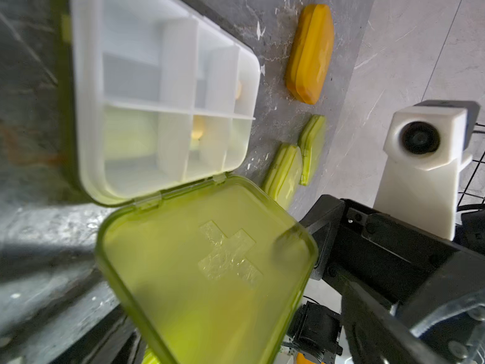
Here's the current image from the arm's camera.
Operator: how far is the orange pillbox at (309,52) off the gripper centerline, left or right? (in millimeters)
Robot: Right: 56 mm
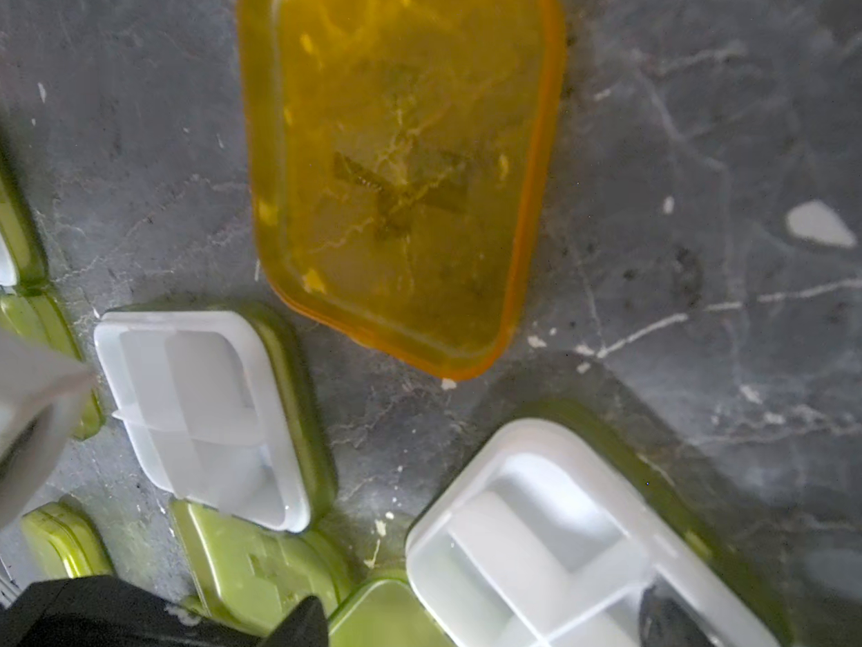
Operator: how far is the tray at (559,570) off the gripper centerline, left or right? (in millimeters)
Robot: Right: 14 mm
